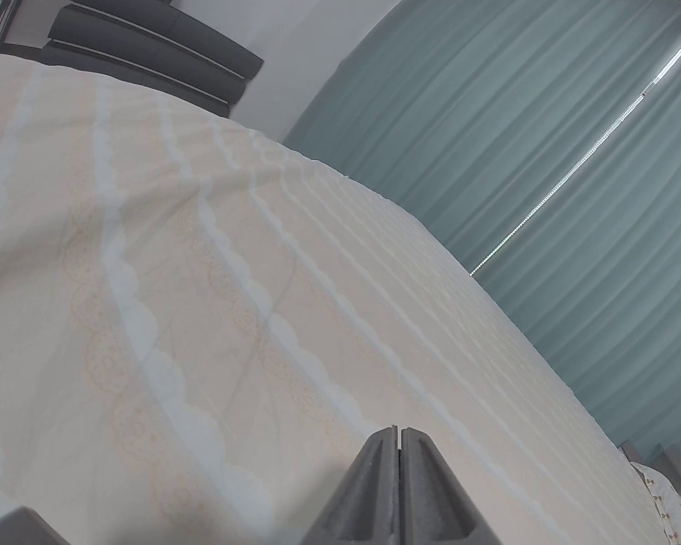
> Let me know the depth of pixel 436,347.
0.275 m
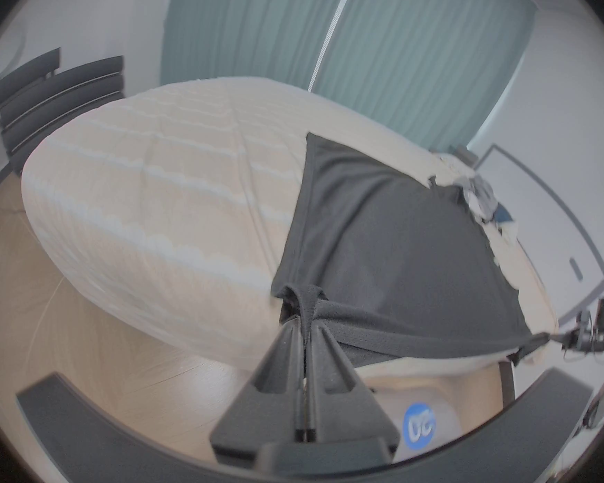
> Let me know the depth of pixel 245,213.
0.164 m
